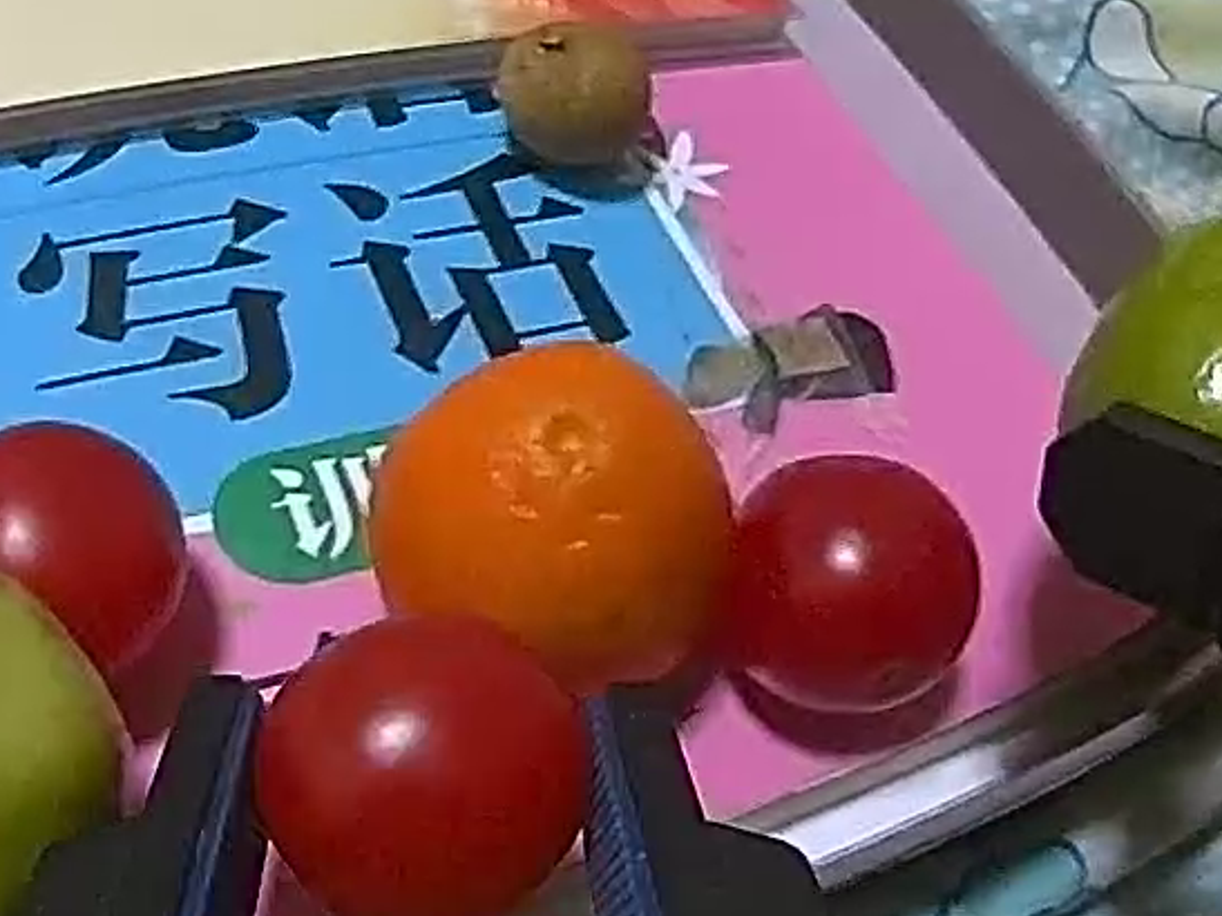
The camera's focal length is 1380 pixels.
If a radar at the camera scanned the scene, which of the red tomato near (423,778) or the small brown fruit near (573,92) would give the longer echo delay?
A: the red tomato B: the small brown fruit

B

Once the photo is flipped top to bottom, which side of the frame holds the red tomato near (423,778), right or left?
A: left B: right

A

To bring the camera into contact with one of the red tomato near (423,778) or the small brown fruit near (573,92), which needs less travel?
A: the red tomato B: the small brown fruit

A

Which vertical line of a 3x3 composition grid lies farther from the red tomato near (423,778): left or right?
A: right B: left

A

